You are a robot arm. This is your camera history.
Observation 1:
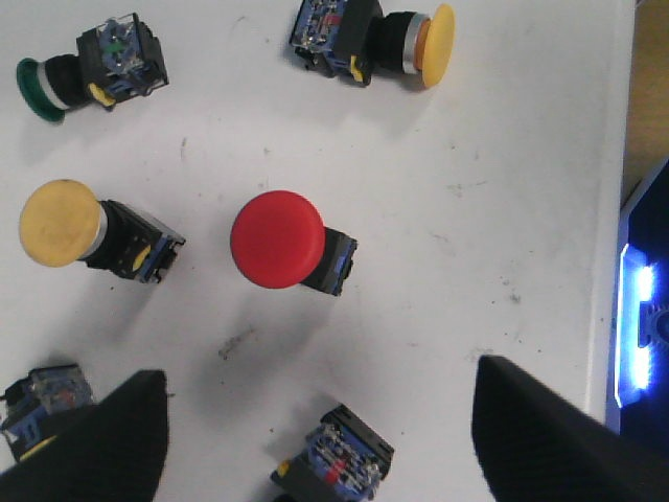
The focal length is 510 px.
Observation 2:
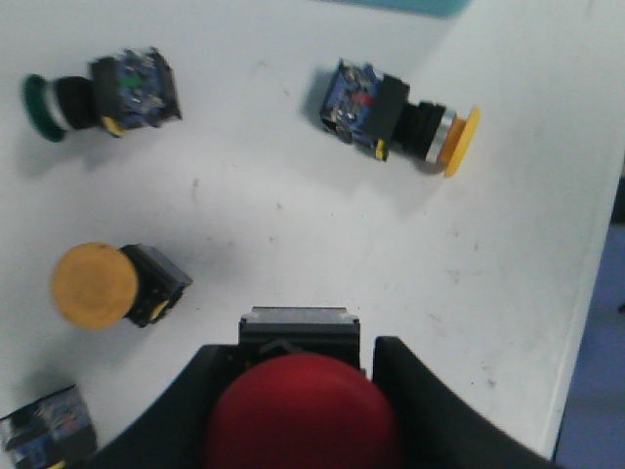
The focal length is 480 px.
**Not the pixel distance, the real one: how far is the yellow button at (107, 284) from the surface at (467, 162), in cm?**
19.2

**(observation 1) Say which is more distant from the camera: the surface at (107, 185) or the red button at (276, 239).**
surface at (107, 185)

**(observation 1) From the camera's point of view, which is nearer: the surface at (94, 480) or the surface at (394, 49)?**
surface at (94, 480)

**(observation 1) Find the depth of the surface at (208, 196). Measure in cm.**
28.5

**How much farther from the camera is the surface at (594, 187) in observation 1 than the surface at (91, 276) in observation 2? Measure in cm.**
3.5

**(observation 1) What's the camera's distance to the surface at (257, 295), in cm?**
26.8

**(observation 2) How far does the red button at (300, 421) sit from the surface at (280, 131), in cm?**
21.4

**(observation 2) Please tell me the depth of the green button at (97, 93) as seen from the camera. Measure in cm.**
25.5

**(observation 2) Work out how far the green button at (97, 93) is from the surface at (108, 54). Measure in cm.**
4.4

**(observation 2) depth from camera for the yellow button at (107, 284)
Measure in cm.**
20.4

